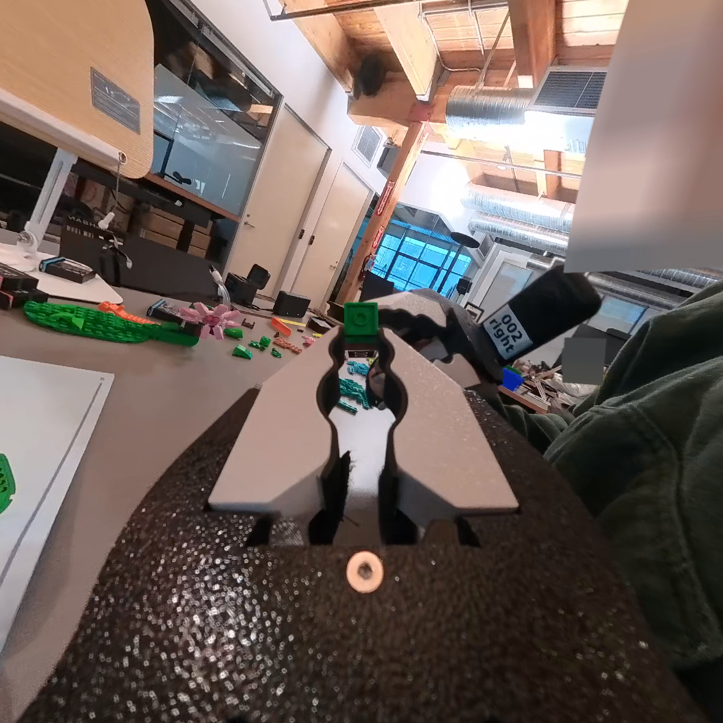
Prompt: What is the depth value of pixel (465, 377) in cm?
Response: About 20.8 centimetres.

Prompt: What is the depth value of pixel (564, 36) in cm?
Response: About 261.2 centimetres.

Prompt: What is the depth value of pixel (400, 440) in cm?
Response: About 7.8 centimetres.

Prompt: What is the depth value of pixel (307, 106) in cm?
Response: About 391.5 centimetres.

Prompt: What is the depth value of pixel (88, 303) in cm?
Response: About 35.3 centimetres.

